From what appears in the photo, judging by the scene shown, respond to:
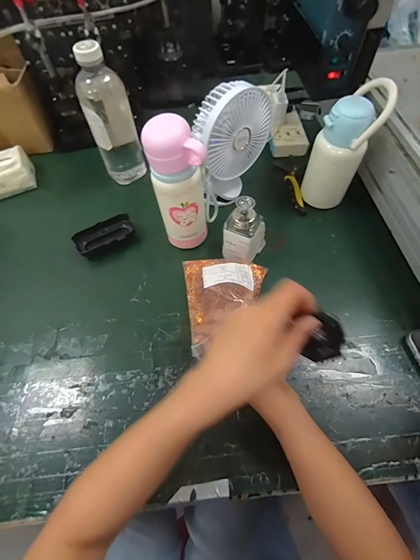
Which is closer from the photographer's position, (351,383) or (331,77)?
(351,383)

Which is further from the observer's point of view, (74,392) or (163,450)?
(74,392)

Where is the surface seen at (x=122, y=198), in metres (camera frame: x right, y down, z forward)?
(-0.183, -0.170, 0.606)

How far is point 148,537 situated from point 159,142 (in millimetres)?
637

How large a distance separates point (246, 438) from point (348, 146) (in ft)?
1.493

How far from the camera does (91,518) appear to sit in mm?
266

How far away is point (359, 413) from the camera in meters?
0.379

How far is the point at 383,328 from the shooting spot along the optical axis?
440 mm

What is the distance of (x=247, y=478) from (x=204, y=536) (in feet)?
0.832

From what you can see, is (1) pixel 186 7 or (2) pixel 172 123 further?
(1) pixel 186 7

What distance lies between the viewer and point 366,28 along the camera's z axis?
17.88 inches

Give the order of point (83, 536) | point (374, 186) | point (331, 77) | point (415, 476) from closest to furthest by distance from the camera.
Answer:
point (83, 536), point (415, 476), point (331, 77), point (374, 186)

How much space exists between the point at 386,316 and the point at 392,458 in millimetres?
198

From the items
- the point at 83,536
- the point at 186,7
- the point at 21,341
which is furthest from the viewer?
the point at 186,7

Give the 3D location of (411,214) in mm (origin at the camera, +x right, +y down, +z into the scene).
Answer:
(310, -101, 448)

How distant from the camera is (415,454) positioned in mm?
354

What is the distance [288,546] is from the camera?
0.495 meters

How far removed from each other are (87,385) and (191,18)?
86.1cm

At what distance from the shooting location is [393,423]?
375 mm

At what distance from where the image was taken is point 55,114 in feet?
2.185

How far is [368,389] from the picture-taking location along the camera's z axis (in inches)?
15.56

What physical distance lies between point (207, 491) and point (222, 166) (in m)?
0.481

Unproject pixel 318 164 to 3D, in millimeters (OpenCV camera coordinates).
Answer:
(192, -205, 517)
